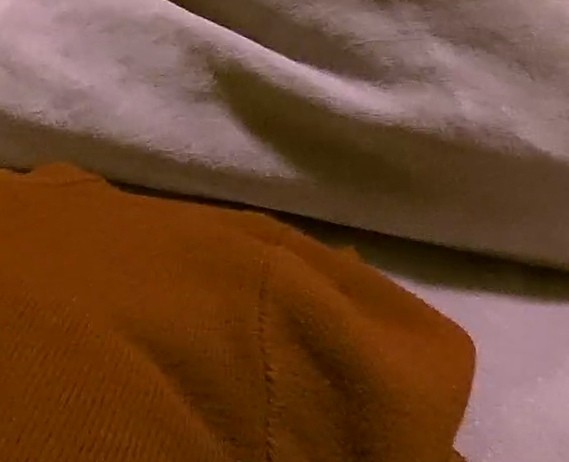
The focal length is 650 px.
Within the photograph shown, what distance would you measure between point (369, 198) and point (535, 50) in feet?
0.345

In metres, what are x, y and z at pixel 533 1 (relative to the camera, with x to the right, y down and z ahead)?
(0.115, -0.113, 0.279)

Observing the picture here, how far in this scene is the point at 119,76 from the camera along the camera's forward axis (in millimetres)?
319

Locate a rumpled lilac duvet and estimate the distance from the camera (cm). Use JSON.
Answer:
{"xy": [330, 38], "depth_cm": 30.3}

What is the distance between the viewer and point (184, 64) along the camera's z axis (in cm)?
31.6

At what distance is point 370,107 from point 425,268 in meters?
0.078

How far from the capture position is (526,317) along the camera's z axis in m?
0.270

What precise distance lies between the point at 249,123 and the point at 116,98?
0.228 feet

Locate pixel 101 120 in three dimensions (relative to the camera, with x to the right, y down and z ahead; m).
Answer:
(-0.090, -0.056, 0.311)

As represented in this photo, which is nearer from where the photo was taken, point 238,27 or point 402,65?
point 402,65

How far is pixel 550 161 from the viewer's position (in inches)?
10.73

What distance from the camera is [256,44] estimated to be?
0.312 m

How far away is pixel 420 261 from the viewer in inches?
11.83

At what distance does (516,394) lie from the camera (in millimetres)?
224

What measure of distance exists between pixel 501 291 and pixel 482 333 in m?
0.037

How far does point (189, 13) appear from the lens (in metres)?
0.329
